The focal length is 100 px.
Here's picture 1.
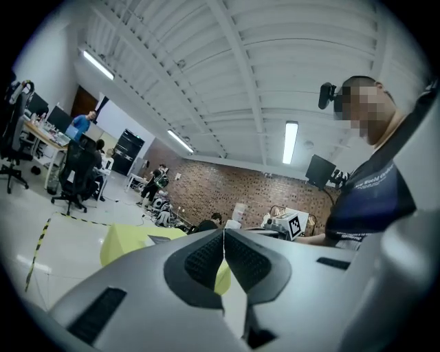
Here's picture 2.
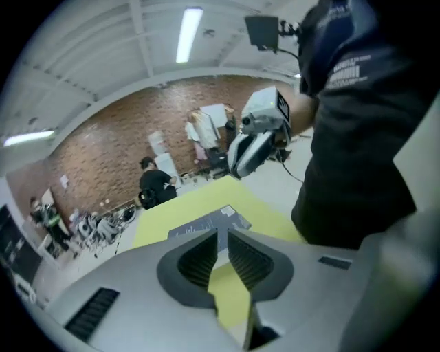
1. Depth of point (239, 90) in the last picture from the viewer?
2.4 metres or so.
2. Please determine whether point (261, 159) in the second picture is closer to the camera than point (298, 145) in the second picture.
Yes
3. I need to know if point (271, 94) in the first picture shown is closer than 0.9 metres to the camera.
No
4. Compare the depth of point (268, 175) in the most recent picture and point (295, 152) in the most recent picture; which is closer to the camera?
Closer: point (268, 175) in the most recent picture
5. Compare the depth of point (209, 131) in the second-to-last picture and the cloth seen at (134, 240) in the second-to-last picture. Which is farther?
Farther: point (209, 131) in the second-to-last picture
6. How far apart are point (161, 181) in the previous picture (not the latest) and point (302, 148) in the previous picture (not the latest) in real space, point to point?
Estimated: 3.8 metres.
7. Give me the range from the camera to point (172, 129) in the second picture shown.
It's roughly 2.2 metres from the lens.
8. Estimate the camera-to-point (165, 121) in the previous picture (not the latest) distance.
The camera is 3.1 metres from point (165, 121) in the previous picture (not the latest).
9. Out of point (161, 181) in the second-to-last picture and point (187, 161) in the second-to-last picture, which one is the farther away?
Point (187, 161) in the second-to-last picture is more distant.
